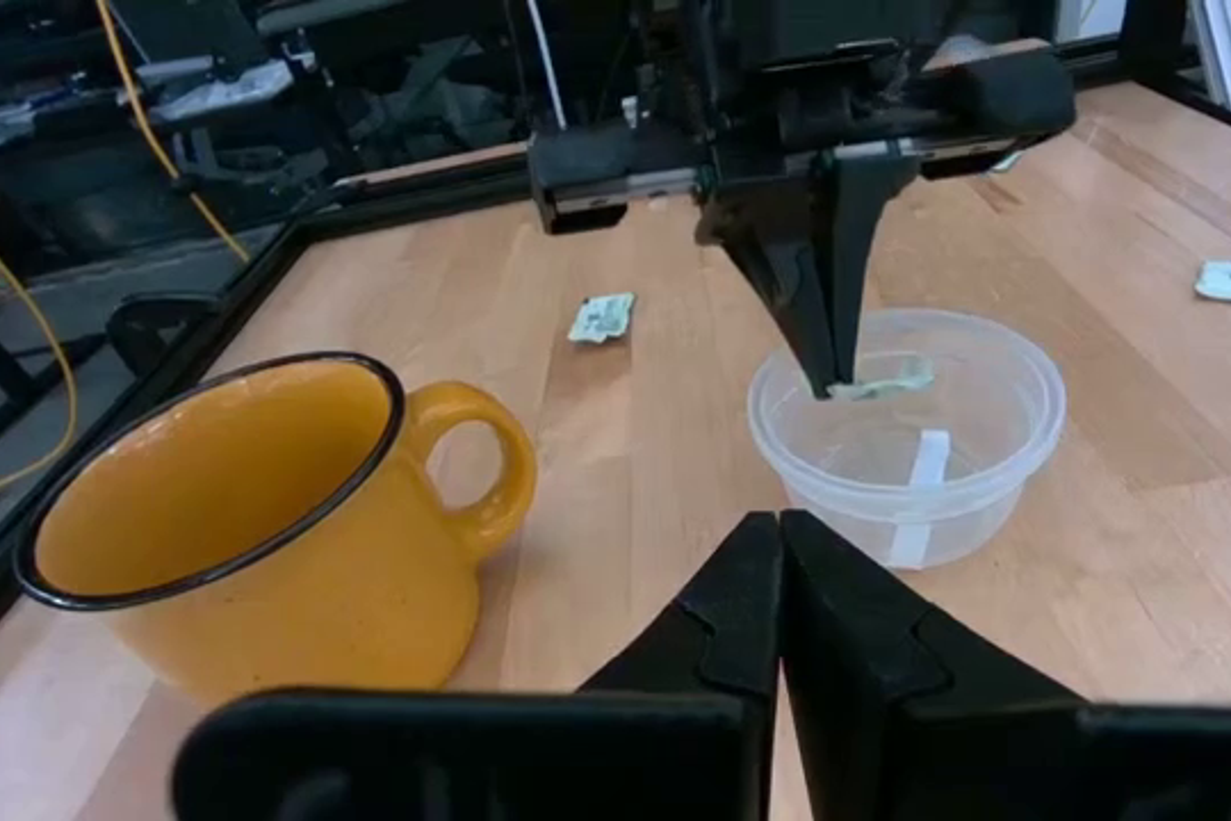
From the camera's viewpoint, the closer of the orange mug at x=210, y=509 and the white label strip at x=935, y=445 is the orange mug.
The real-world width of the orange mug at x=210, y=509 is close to 0.134m.
